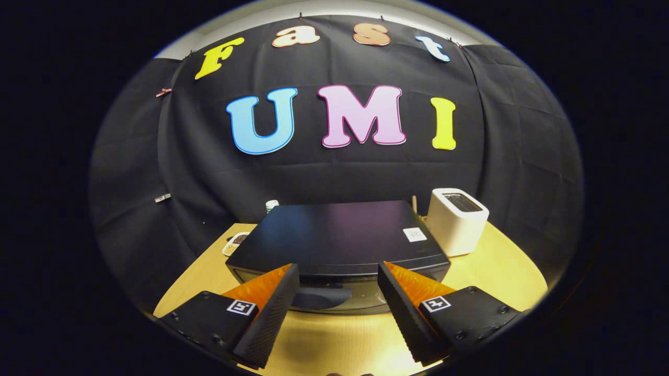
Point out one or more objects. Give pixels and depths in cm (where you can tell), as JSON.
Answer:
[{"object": "white slot toaster", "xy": [458, 221], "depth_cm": 35.1}, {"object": "small white sticker", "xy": [414, 234], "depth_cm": 24.4}, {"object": "black toaster oven", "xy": [337, 237], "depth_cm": 25.8}, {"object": "small container", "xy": [272, 204]}, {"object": "glass door", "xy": [360, 297]}, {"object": "light wooden table", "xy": [501, 274]}]

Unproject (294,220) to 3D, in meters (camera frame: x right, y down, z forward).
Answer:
(-0.086, 0.057, 0.319)

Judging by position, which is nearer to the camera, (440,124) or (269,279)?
(269,279)

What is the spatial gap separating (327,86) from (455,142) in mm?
693

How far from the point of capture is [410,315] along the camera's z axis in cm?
6.2

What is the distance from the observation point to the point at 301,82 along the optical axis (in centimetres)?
56.6

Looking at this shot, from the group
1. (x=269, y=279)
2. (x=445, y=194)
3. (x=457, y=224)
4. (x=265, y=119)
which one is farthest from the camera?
(x=265, y=119)

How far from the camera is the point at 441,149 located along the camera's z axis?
27.84 inches

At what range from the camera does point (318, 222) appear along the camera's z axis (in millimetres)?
308

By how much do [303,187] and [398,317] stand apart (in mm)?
703

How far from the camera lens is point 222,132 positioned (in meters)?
0.61

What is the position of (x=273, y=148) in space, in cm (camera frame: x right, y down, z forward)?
(-27.9, -22.9, 66.8)

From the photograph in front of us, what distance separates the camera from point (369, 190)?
76.1 cm

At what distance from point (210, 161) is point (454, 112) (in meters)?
1.24

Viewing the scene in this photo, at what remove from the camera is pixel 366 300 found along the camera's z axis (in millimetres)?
212

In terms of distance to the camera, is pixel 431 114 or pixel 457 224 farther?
pixel 431 114

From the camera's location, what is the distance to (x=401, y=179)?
75.2 cm

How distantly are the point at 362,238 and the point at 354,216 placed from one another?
0.07 m
